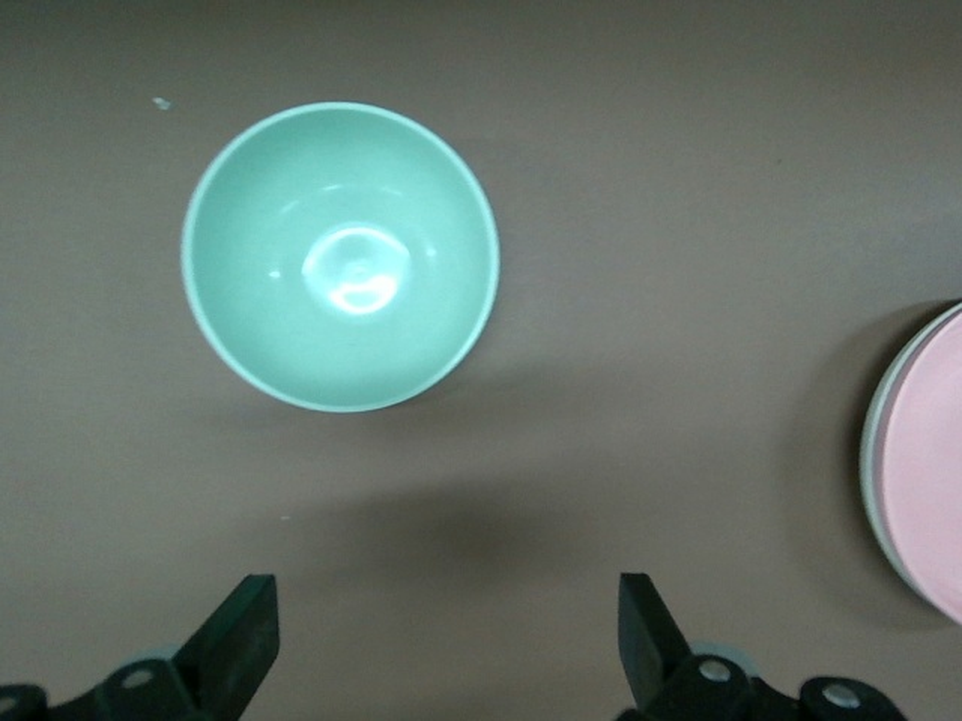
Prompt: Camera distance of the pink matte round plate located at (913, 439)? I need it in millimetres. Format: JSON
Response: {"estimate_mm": 339}

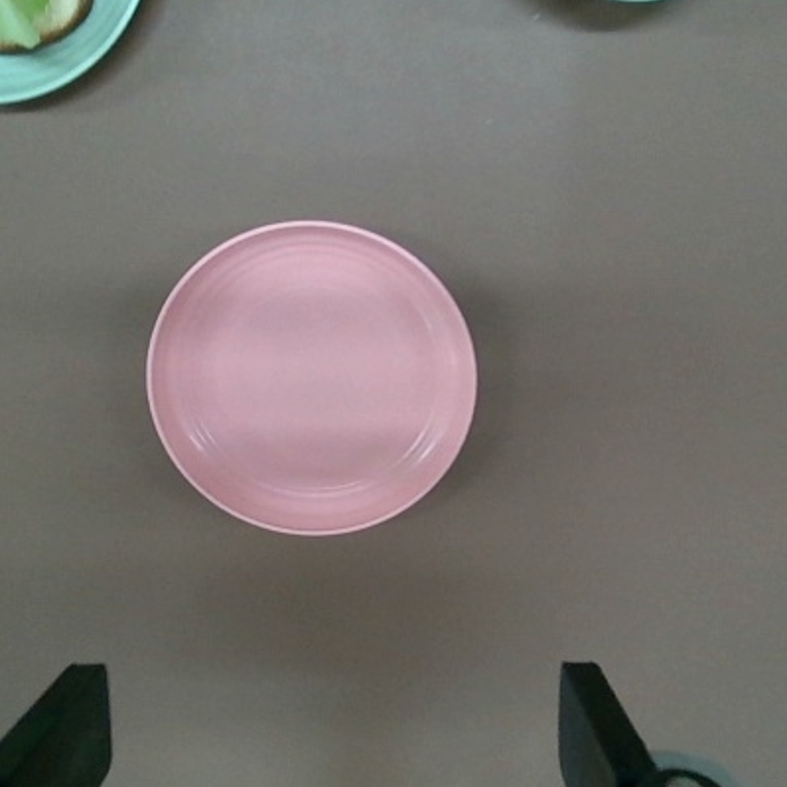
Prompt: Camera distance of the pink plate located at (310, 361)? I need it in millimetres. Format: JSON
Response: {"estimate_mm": 483}

